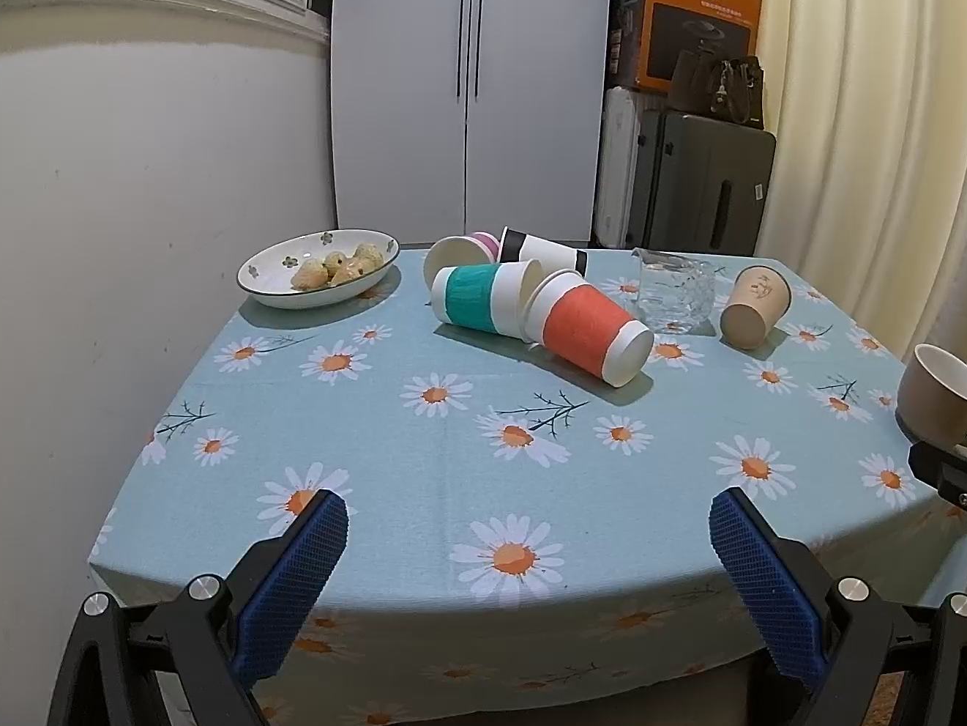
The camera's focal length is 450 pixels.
Question: would the brown paper cup near (758, 299) travel farther from the camera or closer to it on its way to the box near (673, 2)?
1. farther
2. closer
Answer: 1

Question: In the wrist camera image, does the box near (673, 2) need to be moved right or left to be at the teal-banded cup near (470, 297)?
1. right
2. left
Answer: 2

Question: Given that the teal-banded cup near (470, 297) won't move, must the brown paper cup near (758, 299) go left or right to reach it?
1. right
2. left
Answer: 2

Question: Is the width of the teal-banded cup near (470, 297) shorter than 4 cm?
1. Yes
2. No
Answer: 2

Question: To be at the box near (673, 2), must the teal-banded cup near (470, 297) go farther from the camera or closer to it?
1. farther
2. closer
Answer: 1

Question: Say whether the brown paper cup near (758, 299) appears up or down from the box near (673, 2) in the image.
1. up
2. down
Answer: 2

